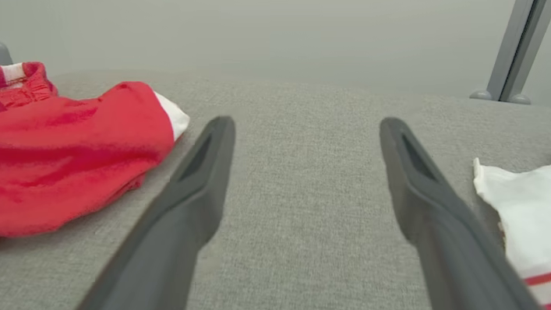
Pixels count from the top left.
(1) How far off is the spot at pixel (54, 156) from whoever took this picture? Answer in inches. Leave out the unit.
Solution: 9.6
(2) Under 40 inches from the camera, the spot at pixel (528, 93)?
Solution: Yes
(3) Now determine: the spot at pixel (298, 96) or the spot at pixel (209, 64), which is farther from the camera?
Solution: spot at pixel (209, 64)
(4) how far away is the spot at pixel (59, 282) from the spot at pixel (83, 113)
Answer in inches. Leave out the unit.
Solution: 4.3
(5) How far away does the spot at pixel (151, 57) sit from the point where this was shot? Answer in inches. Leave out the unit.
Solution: 29.3
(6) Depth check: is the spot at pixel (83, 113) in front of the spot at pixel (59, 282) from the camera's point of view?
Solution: No
